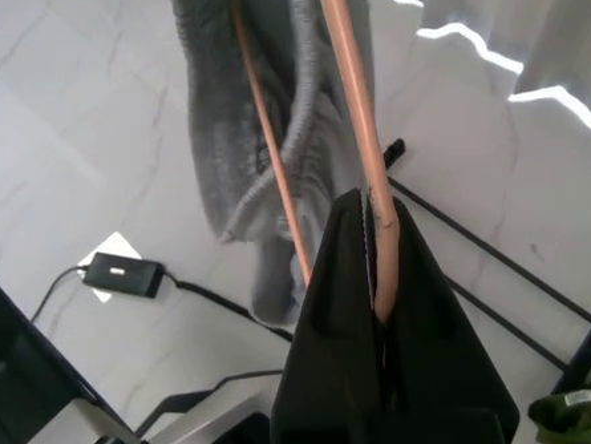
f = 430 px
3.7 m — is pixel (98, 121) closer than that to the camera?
yes

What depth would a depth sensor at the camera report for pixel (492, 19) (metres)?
1.23 m

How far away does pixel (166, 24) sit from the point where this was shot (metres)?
1.76 m

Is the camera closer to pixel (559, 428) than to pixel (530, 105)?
yes

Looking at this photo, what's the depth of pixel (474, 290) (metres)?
1.09 m

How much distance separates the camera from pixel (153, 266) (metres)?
1.25 m

